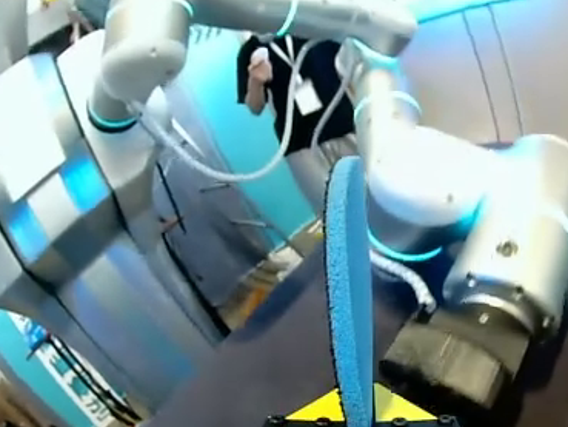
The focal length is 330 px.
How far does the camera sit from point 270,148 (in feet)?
8.460

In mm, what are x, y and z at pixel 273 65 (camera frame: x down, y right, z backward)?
(-592, -71, -1212)

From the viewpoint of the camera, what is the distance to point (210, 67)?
2.356m

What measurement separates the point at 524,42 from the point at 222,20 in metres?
1.614

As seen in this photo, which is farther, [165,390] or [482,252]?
[165,390]

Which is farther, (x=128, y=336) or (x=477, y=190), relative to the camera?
(x=128, y=336)

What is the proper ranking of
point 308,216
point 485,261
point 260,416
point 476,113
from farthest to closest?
point 308,216
point 476,113
point 260,416
point 485,261

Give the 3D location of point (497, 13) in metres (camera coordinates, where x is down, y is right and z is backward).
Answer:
(-1.143, 1.012, -1.208)

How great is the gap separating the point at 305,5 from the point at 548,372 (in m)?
0.555

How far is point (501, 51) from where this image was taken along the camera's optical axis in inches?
52.27

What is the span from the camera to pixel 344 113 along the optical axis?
4.137 feet

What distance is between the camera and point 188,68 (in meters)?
2.268

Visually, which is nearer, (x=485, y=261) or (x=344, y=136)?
(x=485, y=261)

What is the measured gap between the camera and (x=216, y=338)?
2.859ft

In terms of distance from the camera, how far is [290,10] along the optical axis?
427mm

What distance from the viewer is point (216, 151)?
2412 millimetres

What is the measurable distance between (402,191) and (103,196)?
1.773 feet

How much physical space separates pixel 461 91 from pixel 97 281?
2053 mm

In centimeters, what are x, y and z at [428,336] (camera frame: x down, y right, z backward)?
(6.8, 7.9, -15.8)

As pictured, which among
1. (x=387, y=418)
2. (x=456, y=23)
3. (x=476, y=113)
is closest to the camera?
(x=387, y=418)

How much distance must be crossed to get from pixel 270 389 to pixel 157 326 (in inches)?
17.65

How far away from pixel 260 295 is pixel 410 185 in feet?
6.565

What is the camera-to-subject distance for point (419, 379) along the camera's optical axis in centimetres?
13.9
